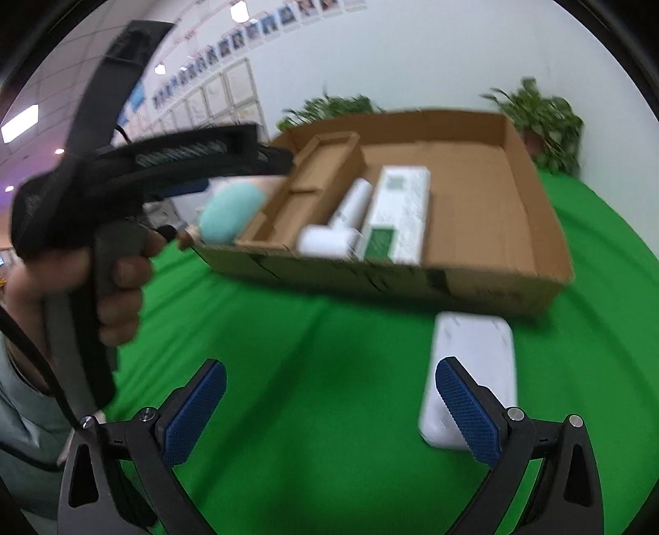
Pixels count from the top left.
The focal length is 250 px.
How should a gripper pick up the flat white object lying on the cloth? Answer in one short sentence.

Grip it gently by its two long side edges.

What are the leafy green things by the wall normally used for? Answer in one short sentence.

They are normally used as decoration.

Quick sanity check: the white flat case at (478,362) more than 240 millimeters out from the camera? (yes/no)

No.

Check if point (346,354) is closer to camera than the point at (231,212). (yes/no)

Yes.

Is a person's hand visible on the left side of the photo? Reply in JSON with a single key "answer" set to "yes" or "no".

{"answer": "yes"}

